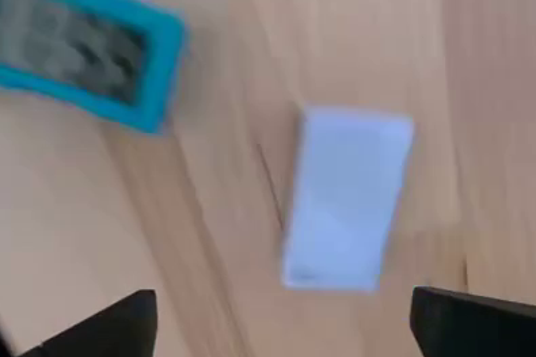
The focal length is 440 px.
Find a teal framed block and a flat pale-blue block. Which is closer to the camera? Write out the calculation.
Teal framed block: pixel (63, 53), depth ≈ 12.8 cm
Flat pale-blue block: pixel (349, 196), depth ≈ 14.9 cm
Compare the depths: 12.8 < 14.9
Closer to the camera: teal framed block
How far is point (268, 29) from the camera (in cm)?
14.0
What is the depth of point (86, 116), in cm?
14.7
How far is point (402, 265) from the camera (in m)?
0.176
